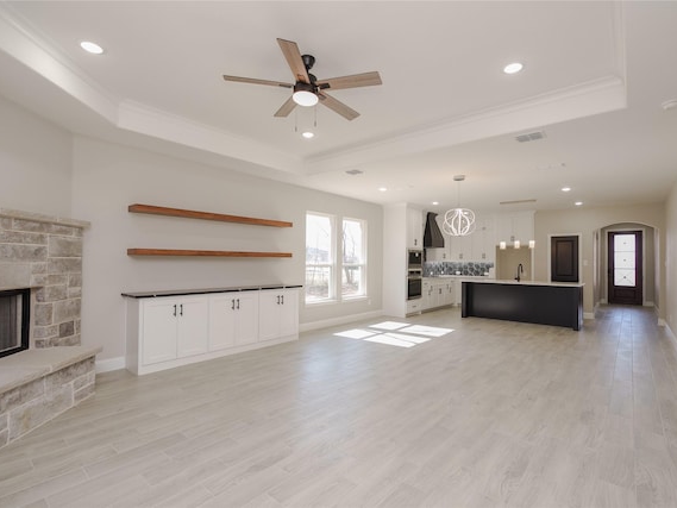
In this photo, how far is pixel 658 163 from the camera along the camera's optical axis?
481cm

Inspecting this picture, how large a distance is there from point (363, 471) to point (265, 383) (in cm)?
186

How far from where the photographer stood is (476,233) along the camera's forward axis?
10.2 meters

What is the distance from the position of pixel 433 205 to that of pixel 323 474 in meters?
7.41

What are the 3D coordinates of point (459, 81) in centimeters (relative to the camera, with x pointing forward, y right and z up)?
(319, 108, 153)

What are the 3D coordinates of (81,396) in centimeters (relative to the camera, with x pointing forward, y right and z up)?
(340, -236, -131)

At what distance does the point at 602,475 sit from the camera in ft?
7.21

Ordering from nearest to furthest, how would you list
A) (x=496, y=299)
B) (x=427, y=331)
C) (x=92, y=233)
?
(x=92, y=233)
(x=427, y=331)
(x=496, y=299)

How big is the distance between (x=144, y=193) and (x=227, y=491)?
12.3 feet

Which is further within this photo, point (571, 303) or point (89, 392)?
point (571, 303)

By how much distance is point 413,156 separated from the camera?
4606 millimetres

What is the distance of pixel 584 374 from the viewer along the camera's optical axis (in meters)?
4.17

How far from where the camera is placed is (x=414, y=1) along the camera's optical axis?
2264mm

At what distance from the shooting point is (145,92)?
3.58 m

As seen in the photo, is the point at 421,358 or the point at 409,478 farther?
the point at 421,358

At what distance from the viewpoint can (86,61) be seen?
3.06 meters

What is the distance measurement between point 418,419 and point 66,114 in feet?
14.0

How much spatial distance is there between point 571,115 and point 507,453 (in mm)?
3002

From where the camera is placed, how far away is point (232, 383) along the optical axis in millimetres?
3886

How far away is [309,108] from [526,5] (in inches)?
84.6

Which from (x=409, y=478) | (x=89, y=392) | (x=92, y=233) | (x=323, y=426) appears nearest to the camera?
(x=409, y=478)

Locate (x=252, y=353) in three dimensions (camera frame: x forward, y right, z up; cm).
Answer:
(510, -119, -140)
